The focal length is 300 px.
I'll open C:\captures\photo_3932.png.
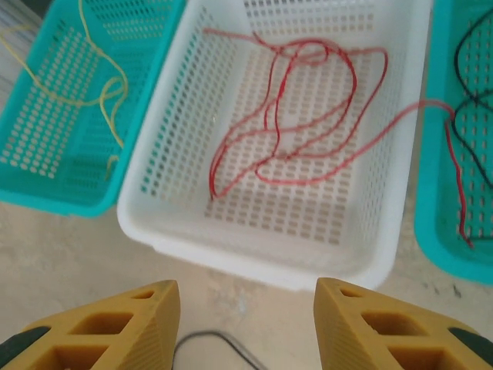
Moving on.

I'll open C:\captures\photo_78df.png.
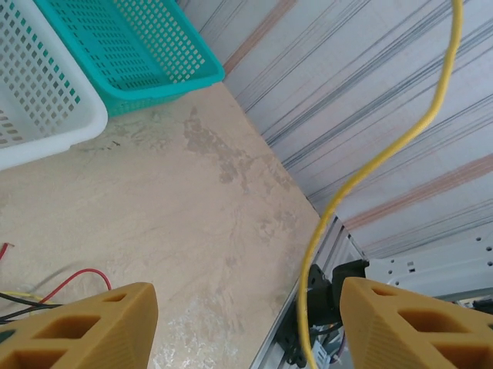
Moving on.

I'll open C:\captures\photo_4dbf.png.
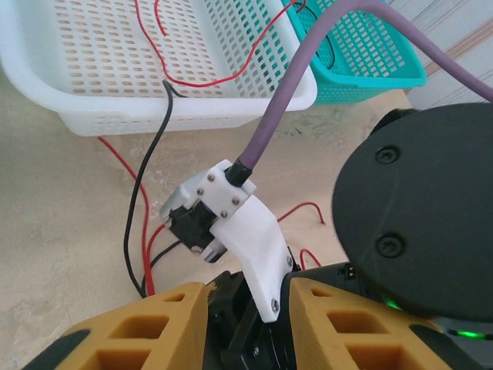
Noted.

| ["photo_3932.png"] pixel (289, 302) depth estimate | 331 millimeters. |
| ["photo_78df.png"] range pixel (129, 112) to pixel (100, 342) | 476 millimeters. |
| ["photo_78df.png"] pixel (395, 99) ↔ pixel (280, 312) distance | 493 millimeters. |
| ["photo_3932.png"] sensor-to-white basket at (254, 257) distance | 257 millimeters. |
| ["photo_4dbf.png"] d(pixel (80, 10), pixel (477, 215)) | 401 millimeters. |
